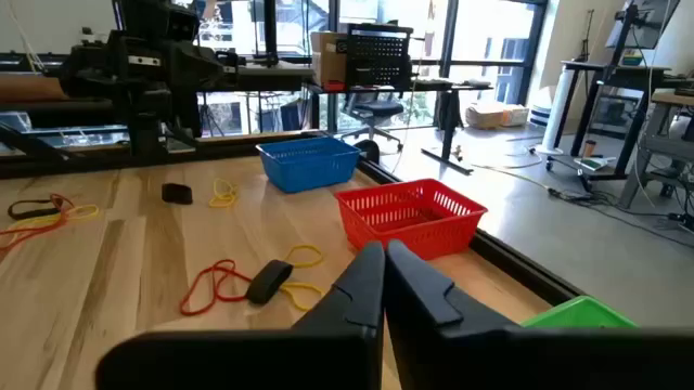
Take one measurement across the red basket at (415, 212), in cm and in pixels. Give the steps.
Real span ~ 16.6 cm
Edge pixels: (345, 230), (486, 211)
Span in pixels = sqrt((486 - 345)**2 + (230 - 211)**2) = 142 px
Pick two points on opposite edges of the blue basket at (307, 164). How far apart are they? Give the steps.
Real span ~ 15.8 cm
Edge pixels: (264, 170), (357, 158)
Span in pixels = sqrt((357 - 264)**2 + (170 - 158)**2) = 94 px
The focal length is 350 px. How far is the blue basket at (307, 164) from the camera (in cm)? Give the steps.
Depth = focal length * real span / span in pixels = 350 * 15.8 / 94 = 58.8 cm
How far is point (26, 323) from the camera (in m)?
0.295
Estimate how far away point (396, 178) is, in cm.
59.8
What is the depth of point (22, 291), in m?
0.330
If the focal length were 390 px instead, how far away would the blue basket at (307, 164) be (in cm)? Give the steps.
Depth = focal length * real span / span in pixels = 390 * 15.8 / 94 = 65.6 cm
